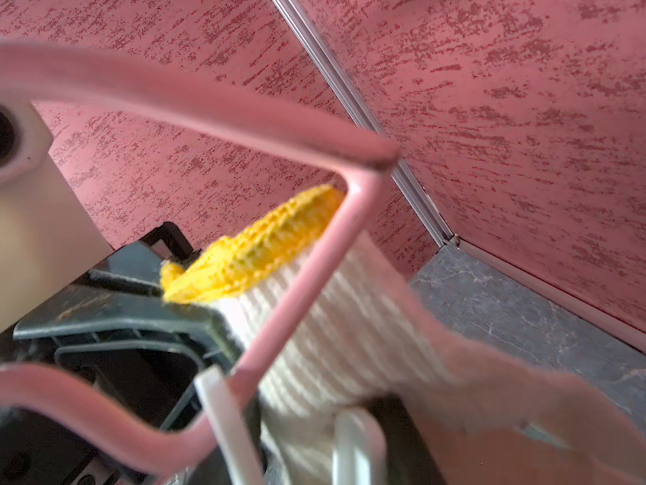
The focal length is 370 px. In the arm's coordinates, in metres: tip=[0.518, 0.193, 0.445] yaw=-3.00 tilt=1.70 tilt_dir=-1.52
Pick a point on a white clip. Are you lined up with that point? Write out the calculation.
White clip: at (358, 464)
Going straight down, the gripper lands at: (319, 402)
Offset right in the image: about 0.013 m
Offset up in the image: about -0.025 m
Image right, in the arm's axes = (cos(yaw), sin(yaw)) = (cos(-3.00), sin(-3.00)) = (-0.990, -0.141)
Image up, in the arm's axes = (-sin(yaw), cos(yaw)) = (0.141, -0.990)
Move = offset right * image right + offset up * image up = 0.013 * (-0.990, -0.141) + (-0.025) * (0.141, -0.990) = (-0.016, 0.023) m
New position = tip + move = (0.518, 0.193) + (-0.016, 0.023) = (0.502, 0.216) m
Distance to move = sqrt((-0.016)^2 + 0.023^2) = 0.028 m
Lined up (within 0.02 m)? 0.028 >= 0.02, so no
